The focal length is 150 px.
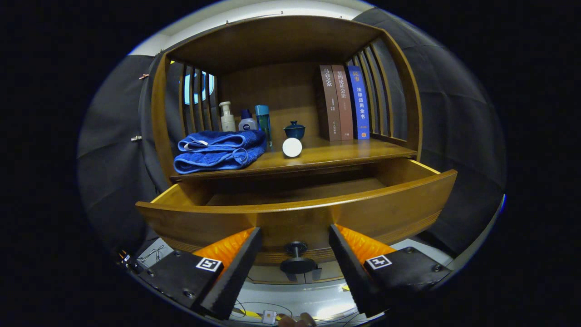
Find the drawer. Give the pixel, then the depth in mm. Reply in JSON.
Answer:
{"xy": [299, 214], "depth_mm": 130}

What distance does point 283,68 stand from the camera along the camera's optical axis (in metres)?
0.443

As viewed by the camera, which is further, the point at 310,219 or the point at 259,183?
the point at 259,183

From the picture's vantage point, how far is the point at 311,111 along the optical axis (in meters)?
0.518

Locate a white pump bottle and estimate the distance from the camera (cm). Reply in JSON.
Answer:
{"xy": [227, 117], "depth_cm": 40.4}

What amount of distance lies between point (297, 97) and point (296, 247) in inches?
21.27

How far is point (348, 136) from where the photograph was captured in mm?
401

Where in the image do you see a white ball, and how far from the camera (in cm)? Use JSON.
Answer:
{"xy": [292, 148], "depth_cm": 26.7}

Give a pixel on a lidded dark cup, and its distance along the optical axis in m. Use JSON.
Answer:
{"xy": [295, 130], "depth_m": 0.433}

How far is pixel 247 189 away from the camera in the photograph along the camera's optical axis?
40.2 centimetres

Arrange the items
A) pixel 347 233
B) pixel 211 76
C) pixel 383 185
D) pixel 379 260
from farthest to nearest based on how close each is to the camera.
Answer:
pixel 211 76 → pixel 383 185 → pixel 347 233 → pixel 379 260

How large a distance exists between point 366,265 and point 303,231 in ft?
0.269

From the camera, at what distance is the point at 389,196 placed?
12.8cm

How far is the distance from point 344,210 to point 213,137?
0.328 m

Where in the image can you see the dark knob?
[296,259]

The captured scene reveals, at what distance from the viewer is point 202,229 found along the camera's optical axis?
0.451 feet

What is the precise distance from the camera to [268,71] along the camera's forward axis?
446 millimetres

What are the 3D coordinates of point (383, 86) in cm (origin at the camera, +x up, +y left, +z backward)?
(24.9, -23.2, -27.3)

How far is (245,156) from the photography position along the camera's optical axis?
0.237 meters

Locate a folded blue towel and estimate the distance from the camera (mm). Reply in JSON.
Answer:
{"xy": [220, 151], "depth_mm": 246}

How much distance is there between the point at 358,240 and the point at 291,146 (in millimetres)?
209

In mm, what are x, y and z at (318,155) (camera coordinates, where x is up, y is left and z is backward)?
(32, -47, -279)

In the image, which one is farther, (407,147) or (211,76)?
(211,76)
